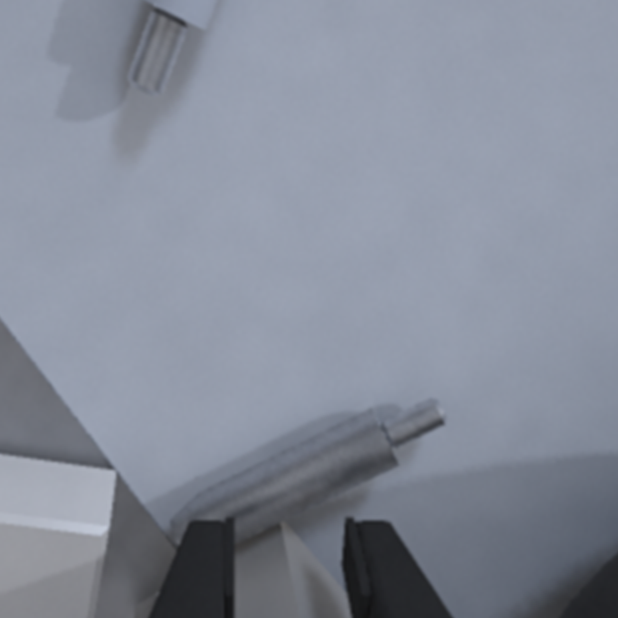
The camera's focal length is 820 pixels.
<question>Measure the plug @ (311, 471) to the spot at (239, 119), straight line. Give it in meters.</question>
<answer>about 0.059m</answer>
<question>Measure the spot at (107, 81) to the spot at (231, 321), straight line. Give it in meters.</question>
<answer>about 0.043m</answer>
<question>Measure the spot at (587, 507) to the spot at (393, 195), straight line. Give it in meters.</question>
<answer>about 0.076m</answer>
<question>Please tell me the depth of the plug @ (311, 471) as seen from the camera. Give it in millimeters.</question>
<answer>about 140mm</answer>
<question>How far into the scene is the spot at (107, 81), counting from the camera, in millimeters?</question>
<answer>about 124mm</answer>
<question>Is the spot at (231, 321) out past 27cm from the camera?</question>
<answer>no</answer>
